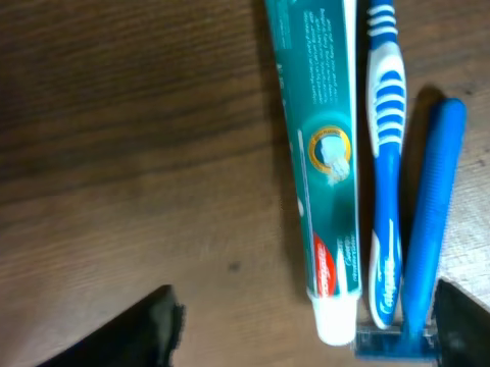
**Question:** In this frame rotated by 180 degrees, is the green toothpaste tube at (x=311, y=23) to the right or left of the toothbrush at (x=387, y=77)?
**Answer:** Right.

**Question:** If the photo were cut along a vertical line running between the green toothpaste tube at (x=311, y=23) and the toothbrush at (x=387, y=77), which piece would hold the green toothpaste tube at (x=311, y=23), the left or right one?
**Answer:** Left.

